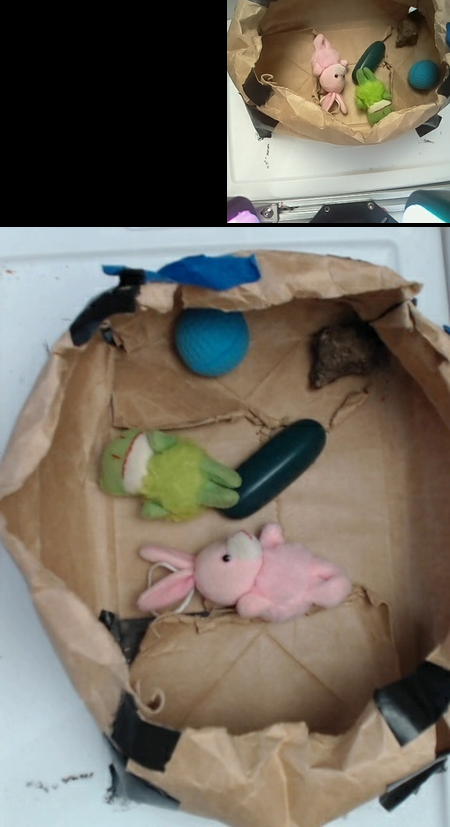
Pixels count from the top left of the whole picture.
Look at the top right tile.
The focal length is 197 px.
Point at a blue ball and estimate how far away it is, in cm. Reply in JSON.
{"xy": [424, 73], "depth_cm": 25.8}
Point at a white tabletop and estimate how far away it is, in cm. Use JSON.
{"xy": [340, 167], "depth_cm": 28.7}
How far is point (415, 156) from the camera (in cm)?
28.4
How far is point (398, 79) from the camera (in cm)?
28.8
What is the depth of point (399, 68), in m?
0.292
